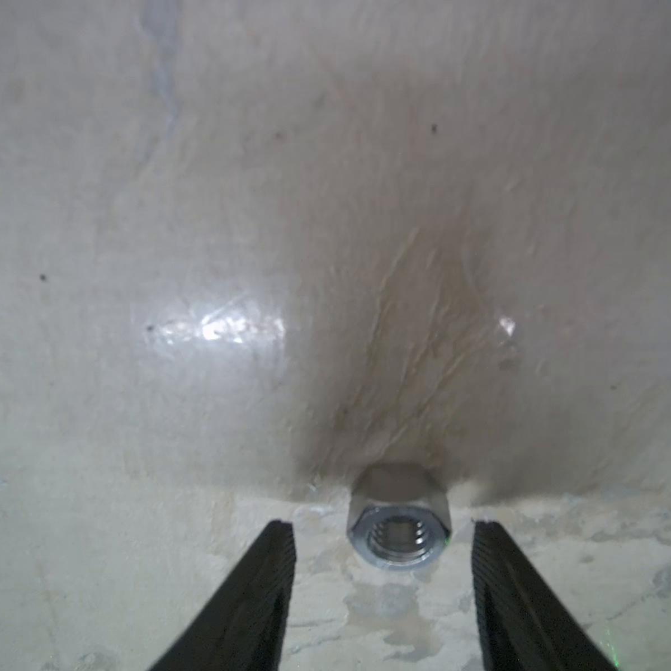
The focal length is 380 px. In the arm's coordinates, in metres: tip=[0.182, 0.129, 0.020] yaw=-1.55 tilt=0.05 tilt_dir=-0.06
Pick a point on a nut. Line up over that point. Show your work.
Nut: pixel (398, 509)
Going straight down, the gripper lands at: (386, 540)
Error right in the image ≈ 0.002 m
Error up in the image ≈ 0.011 m
Image right, in the arm's axes = (cos(yaw), sin(yaw)) = (cos(-1.55), sin(-1.55)) = (0.021, -1.000)
Image up, in the arm's axes = (-sin(yaw), cos(yaw)) = (1.000, 0.021)
Move = error right * image right + error up * image up = 0.002 * (0.021, -1.000) + 0.011 * (1.000, 0.021) = (0.011, -0.002) m
New position = tip + move = (0.182, 0.129) + (0.011, -0.002) = (0.193, 0.127) m
Distance to move = sqrt(0.011^2 + (-0.002)^2) = 0.011 m
Lined up before moving (within 0.02 m)? 0.011 < 0.02, so yes
